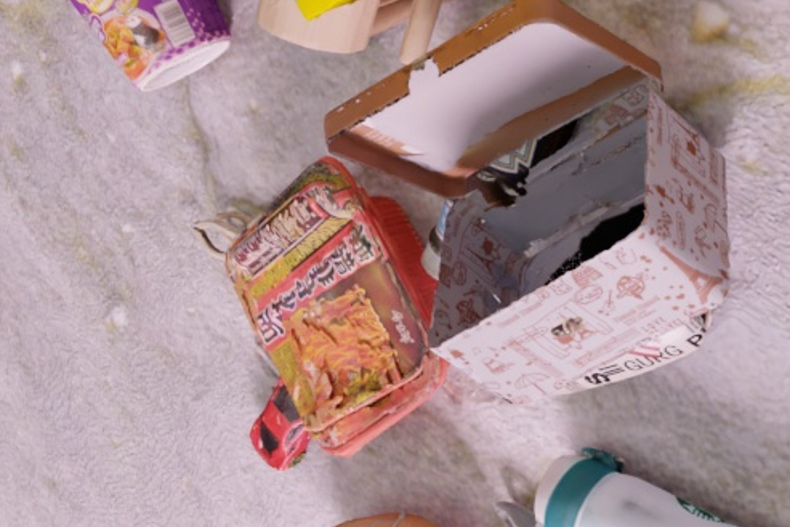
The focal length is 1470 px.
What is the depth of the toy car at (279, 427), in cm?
118.2
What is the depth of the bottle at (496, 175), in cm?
99.3
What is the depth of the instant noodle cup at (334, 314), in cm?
107.7
